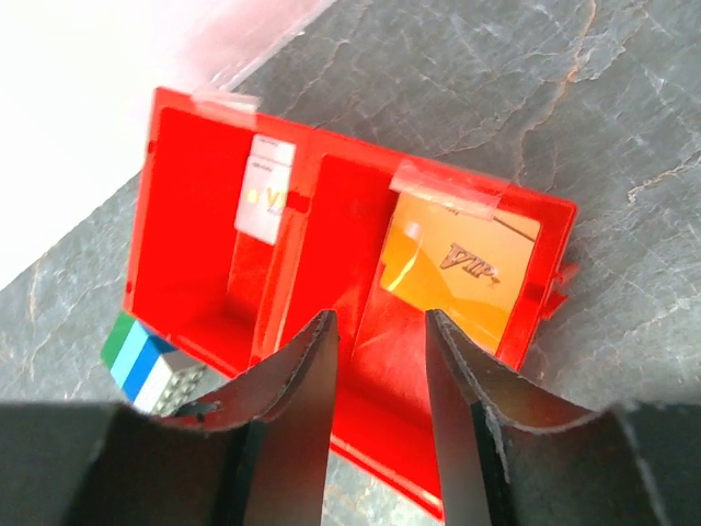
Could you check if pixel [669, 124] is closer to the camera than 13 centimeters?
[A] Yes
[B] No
[B] No
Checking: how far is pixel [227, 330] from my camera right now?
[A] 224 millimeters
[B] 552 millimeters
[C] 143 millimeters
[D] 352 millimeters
[D] 352 millimeters
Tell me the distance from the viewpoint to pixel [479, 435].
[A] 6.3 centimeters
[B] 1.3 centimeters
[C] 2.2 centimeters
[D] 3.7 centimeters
[A] 6.3 centimeters
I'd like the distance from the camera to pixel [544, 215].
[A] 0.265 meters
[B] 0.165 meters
[B] 0.165 meters
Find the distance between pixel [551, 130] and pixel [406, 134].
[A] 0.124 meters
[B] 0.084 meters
[B] 0.084 meters
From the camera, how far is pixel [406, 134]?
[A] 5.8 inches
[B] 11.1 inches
[B] 11.1 inches
